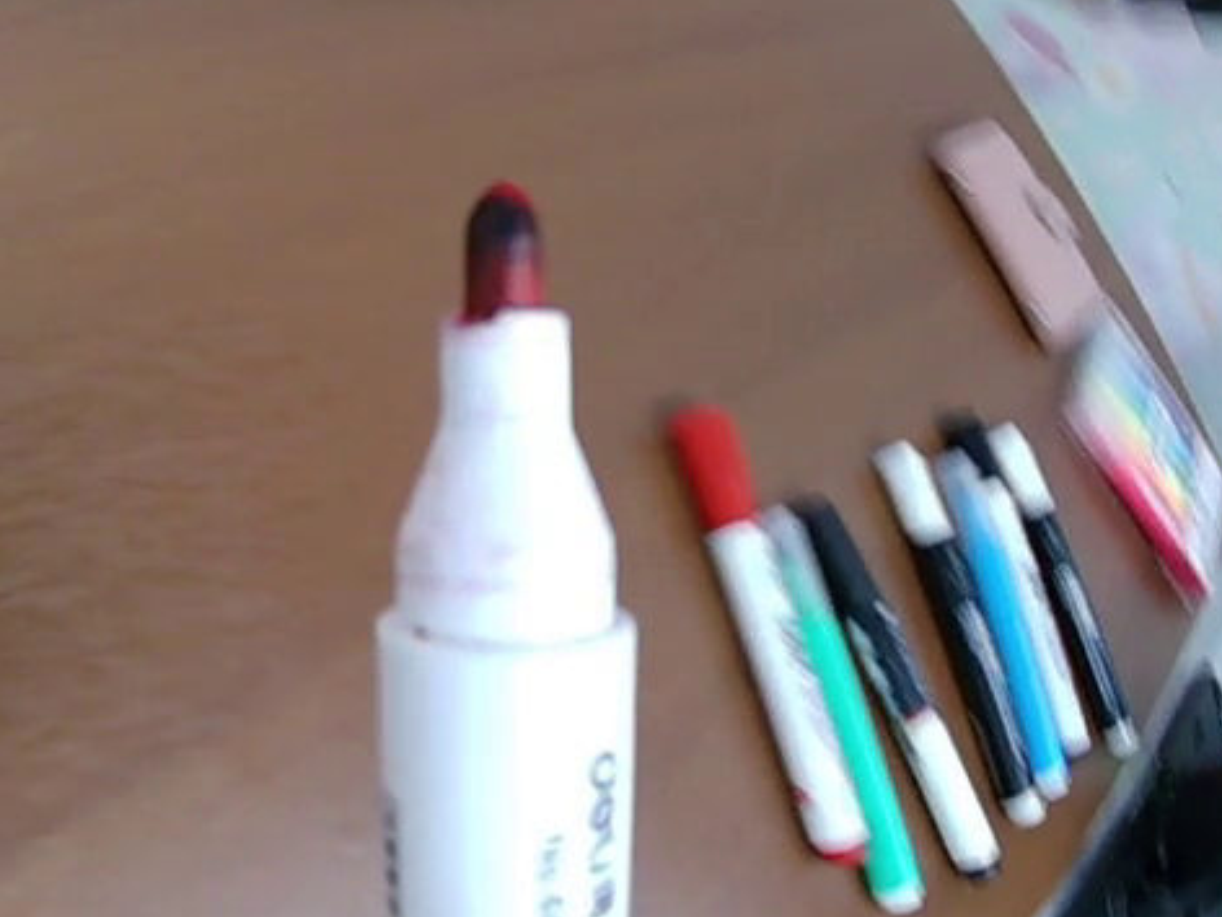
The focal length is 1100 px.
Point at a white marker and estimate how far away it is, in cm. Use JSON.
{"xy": [506, 638], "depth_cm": 5.4}
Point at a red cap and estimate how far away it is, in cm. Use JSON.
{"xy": [700, 428], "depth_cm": 32.6}
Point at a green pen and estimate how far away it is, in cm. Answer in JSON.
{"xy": [886, 866], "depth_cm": 30.1}
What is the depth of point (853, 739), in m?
0.31
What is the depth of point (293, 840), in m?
0.23
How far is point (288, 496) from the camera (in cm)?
26.6
